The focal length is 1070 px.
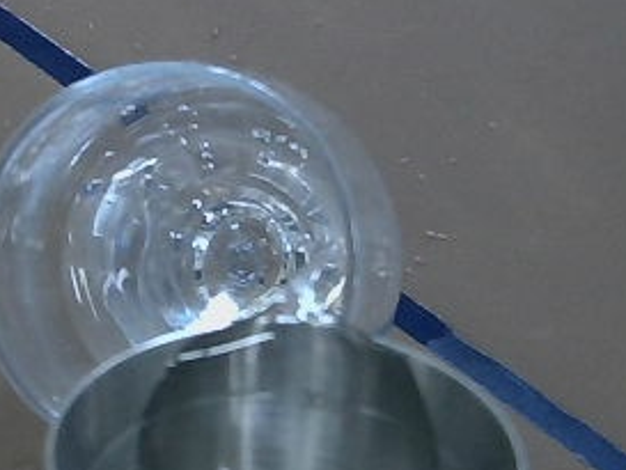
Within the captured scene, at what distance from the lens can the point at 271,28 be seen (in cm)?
36.5

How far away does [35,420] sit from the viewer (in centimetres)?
36.5

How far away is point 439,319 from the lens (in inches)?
14.13

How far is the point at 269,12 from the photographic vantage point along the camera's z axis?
36.5 centimetres

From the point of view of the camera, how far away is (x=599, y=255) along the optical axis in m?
0.357

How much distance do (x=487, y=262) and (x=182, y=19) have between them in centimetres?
13.2

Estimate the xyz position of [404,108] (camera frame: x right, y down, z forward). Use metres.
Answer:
(0.030, -0.042, 0.362)

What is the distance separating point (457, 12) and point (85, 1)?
12.8 centimetres

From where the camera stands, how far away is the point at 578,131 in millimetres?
359

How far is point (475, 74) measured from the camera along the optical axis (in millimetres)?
361

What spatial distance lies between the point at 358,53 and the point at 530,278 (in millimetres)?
93

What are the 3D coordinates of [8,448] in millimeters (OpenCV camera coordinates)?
(-106, 75, 366)

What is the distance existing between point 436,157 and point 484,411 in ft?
0.516

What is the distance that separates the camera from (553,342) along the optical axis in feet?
1.171

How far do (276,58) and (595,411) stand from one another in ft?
0.508

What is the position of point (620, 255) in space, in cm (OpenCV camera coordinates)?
(9.7, 0.6, 35.7)

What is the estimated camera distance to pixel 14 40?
370 mm
